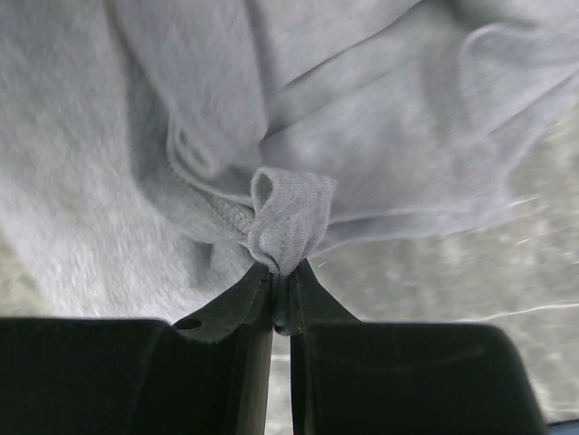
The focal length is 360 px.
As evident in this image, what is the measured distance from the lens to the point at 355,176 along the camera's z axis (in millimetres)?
171

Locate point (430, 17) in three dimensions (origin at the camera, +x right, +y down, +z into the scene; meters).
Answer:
(0.057, -0.084, 0.149)

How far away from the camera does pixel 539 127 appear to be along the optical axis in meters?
0.165

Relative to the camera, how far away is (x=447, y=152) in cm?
15.9

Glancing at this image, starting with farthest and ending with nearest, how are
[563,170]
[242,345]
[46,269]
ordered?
[46,269], [563,170], [242,345]

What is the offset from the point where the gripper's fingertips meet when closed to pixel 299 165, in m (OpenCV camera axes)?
(0.007, -0.043, 0.024)

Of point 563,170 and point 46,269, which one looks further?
point 46,269

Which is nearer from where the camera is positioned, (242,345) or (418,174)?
(242,345)

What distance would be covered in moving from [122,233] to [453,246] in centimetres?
18.2

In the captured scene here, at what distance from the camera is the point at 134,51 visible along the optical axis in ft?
0.471

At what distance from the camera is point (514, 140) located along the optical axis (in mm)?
168

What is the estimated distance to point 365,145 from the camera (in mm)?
167

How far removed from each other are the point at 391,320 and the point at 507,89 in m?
0.141

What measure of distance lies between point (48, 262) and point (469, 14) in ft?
0.807

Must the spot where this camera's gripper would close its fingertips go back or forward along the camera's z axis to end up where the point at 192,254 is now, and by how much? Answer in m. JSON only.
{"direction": "forward", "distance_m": 0.036}

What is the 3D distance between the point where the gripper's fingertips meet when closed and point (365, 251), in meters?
0.066

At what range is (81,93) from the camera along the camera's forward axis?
6.31 inches

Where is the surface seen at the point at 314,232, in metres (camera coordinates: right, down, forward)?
(0.007, 0.007, 0.138)

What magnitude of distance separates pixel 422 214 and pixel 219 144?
3.99 inches

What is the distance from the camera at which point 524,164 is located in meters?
0.176

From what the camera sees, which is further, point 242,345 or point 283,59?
point 283,59

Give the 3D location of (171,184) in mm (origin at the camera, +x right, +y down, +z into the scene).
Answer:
(-59, -15, 168)

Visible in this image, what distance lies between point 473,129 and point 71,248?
216 mm

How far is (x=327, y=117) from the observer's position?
6.52 inches

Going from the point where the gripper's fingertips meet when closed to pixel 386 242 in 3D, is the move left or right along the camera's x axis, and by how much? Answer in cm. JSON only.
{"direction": "right", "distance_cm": 5.5}

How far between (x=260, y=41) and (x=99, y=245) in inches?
5.41

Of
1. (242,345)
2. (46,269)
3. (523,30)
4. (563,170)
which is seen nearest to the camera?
(242,345)
